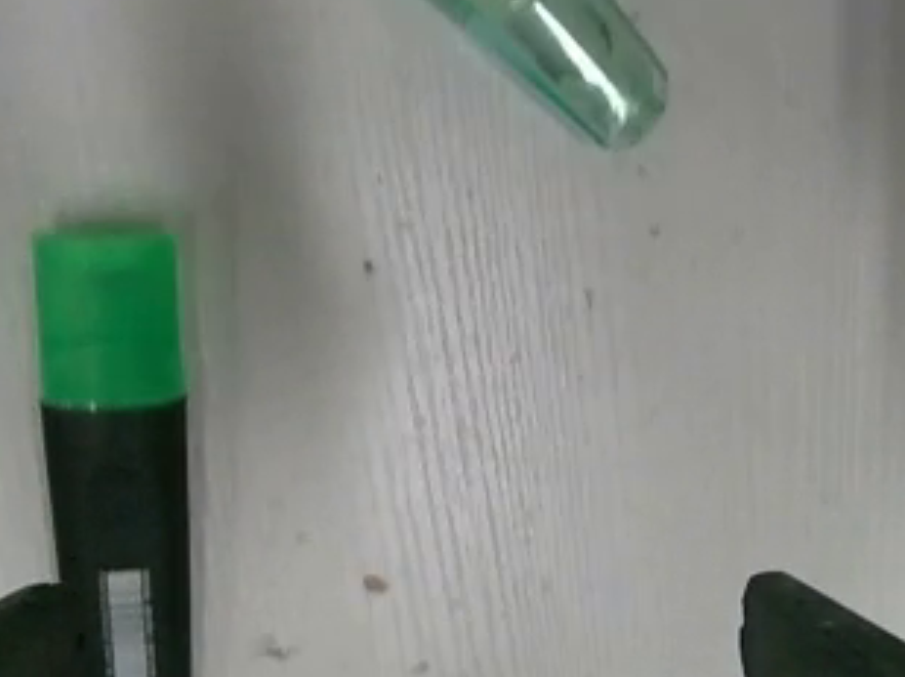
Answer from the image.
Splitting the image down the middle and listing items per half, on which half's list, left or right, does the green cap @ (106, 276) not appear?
right

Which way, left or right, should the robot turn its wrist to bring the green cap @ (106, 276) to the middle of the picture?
left

